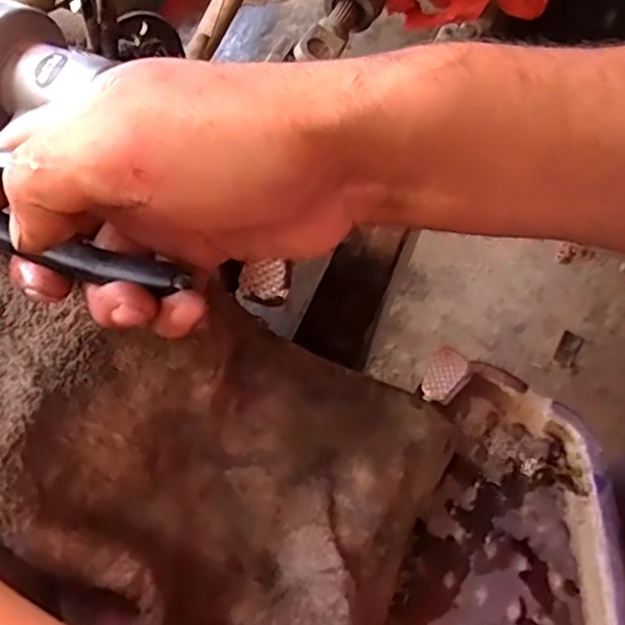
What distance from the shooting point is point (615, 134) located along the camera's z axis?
213mm

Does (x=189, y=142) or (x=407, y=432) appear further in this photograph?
(x=407, y=432)

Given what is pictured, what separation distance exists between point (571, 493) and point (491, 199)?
0.30 m

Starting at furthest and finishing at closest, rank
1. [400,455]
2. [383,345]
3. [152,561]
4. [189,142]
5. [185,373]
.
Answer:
[383,345]
[400,455]
[152,561]
[185,373]
[189,142]

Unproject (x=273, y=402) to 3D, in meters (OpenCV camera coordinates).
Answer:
(-0.025, 0.055, 0.429)

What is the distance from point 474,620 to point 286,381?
0.18 meters

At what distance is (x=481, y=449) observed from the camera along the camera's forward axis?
18.60 inches

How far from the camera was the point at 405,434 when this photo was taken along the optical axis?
1.365 feet

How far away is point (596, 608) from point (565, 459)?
0.288 ft

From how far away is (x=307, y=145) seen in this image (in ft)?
0.60

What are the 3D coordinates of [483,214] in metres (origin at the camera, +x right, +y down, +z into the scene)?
(0.060, -0.035, 0.228)

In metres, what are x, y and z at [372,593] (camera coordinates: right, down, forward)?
(0.035, 0.164, 0.422)

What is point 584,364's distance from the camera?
82.5 centimetres

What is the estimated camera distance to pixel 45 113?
0.696 ft

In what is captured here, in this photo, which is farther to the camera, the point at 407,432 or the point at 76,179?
the point at 407,432

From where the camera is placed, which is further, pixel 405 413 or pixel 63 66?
pixel 405 413

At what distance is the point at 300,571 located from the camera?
14.62 inches

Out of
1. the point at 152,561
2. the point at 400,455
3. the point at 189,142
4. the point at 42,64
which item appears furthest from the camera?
the point at 400,455

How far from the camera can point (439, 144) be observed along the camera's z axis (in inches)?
7.98

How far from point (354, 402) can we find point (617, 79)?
0.882ft

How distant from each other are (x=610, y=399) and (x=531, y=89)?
714mm

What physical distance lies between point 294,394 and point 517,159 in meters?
0.25

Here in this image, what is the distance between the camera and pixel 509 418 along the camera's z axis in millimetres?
486
